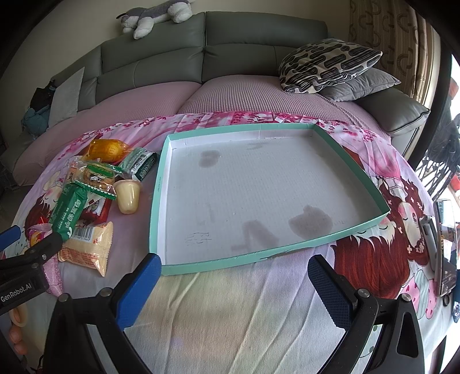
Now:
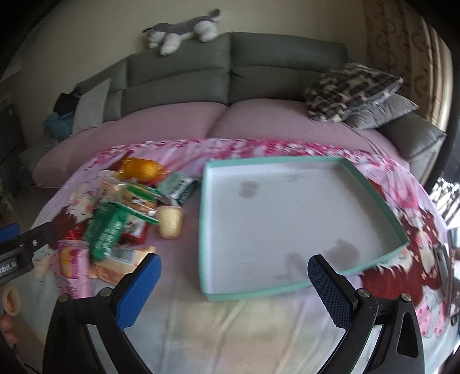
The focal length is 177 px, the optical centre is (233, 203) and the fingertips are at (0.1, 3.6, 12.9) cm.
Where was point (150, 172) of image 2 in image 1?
[114, 151]
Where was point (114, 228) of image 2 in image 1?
[74, 207]
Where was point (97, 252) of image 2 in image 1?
[60, 232]
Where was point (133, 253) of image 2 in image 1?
[92, 230]
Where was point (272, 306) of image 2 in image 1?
[229, 280]
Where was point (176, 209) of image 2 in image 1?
[133, 182]
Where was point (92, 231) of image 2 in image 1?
[56, 213]
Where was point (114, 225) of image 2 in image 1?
[74, 204]
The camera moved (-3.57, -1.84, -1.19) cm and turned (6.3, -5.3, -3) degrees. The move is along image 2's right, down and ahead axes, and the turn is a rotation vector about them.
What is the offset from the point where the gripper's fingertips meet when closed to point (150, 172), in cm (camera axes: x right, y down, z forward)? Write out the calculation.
Match in image 1: (114, 151)
Lens distortion: too large to triangulate
Depth ≈ 31.3 cm
Right of the camera ≈ -16.1 cm
Down from the camera ≈ -5.9 cm
Offset = (right, down, depth) - fingertips = (-16.1, -5.9, 31.3) - (0.1, 3.6, 12.9) = (-16.2, -9.5, 18.4) cm
Between the fingers? no
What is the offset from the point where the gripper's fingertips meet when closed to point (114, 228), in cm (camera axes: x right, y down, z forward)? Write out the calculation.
Match in image 1: (74, 207)
Lens distortion: too large to triangulate
Depth ≈ 18.1 cm
Right of the camera ≈ -14.7 cm
Down from the camera ≈ 3.1 cm
Offset = (right, down, depth) - fingertips = (-14.7, 3.1, 18.1) - (0.1, 3.6, 12.9) = (-14.8, -0.5, 5.2) cm
Between the fingers? no
